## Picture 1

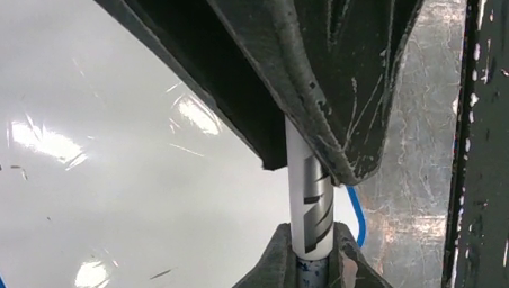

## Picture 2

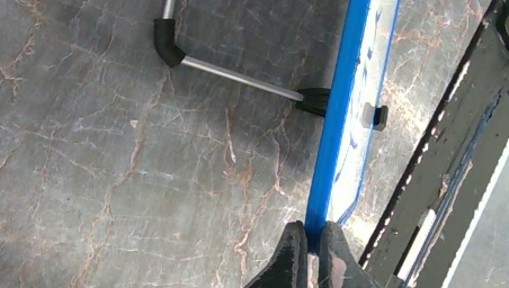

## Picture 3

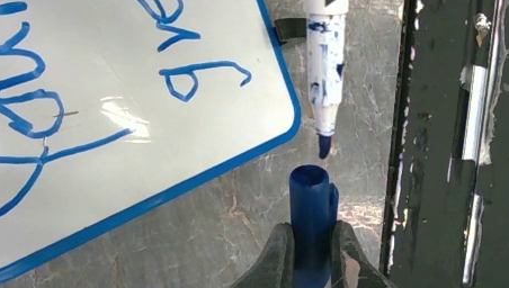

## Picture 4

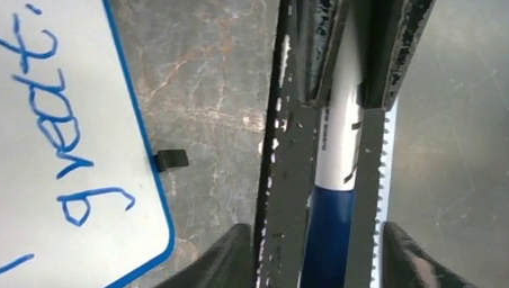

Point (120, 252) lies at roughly 11.8 inches from the camera.
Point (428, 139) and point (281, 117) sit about 6.5 inches from each other.
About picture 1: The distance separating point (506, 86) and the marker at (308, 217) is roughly 11.3 inches.
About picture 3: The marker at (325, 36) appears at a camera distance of 4.2 inches.
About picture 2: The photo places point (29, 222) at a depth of 9.7 inches.
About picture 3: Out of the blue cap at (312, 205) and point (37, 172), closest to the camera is the blue cap at (312, 205).
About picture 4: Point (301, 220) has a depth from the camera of 16.5 inches.
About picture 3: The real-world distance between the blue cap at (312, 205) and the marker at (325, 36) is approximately 1.8 inches.
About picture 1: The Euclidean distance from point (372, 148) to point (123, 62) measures 7.3 inches.
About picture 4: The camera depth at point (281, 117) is 16.5 inches.
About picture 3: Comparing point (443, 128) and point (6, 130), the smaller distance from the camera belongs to point (6, 130).
